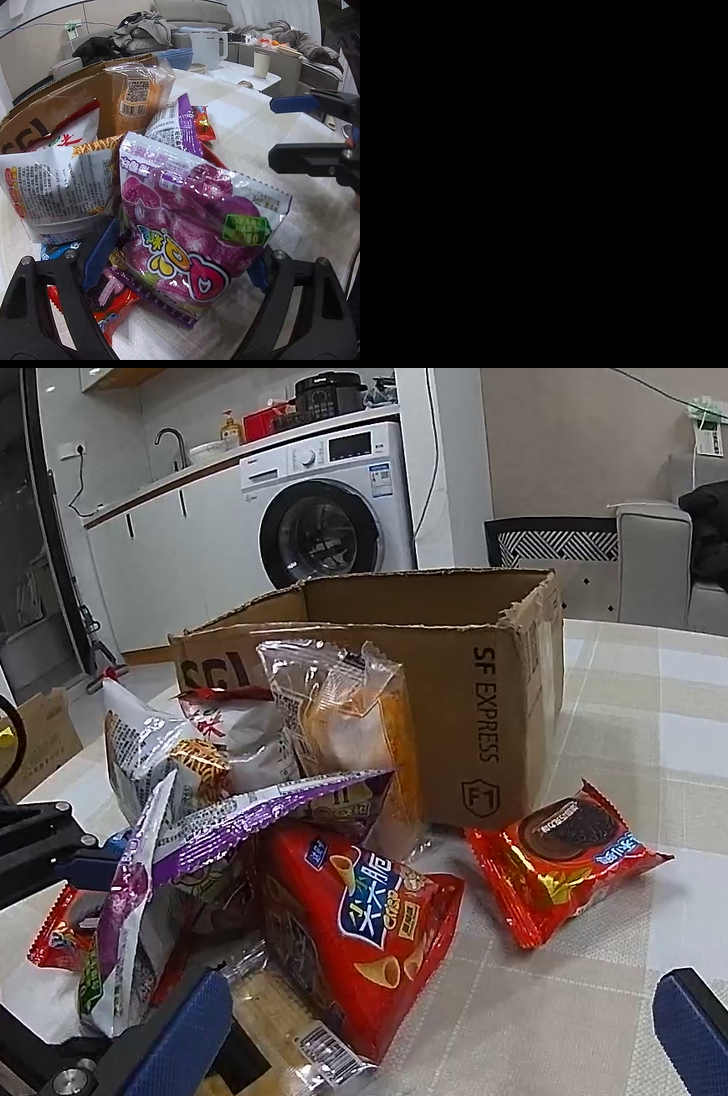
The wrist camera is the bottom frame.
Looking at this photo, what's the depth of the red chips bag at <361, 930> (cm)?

16.0 centimetres

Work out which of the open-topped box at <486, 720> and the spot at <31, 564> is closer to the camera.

The open-topped box at <486, 720>

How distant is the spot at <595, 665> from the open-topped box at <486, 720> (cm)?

25.1 centimetres

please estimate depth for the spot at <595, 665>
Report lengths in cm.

41.2 centimetres

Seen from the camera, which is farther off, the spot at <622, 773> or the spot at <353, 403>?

The spot at <353, 403>

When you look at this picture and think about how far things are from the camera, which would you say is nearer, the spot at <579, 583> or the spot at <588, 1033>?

The spot at <588, 1033>

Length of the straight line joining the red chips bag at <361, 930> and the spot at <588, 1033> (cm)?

8.8 centimetres

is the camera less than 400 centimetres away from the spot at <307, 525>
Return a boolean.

True

